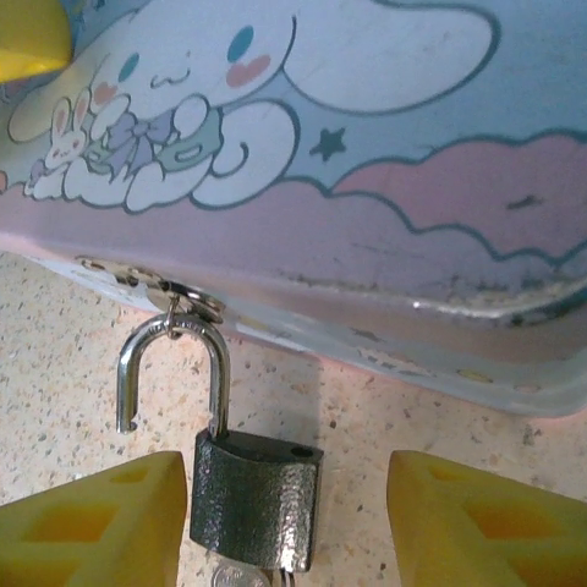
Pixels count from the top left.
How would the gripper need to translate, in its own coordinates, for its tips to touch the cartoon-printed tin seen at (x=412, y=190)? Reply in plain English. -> Estimate: 0.6 inches to the right, 2.3 inches up and 0.5 inches back.
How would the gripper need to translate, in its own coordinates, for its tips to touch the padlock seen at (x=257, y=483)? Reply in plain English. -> Estimate: 0.2 inches to the left, 0.4 inches down and 0.3 inches forward.
